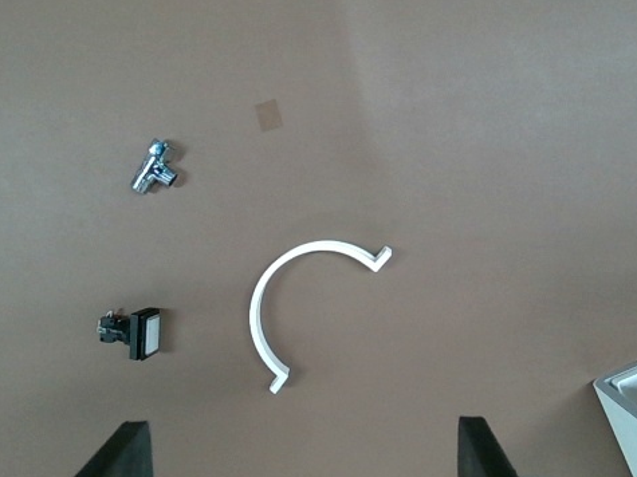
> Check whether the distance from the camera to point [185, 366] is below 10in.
no
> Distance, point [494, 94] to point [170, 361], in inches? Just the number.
18.0
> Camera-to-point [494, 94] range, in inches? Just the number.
21.3
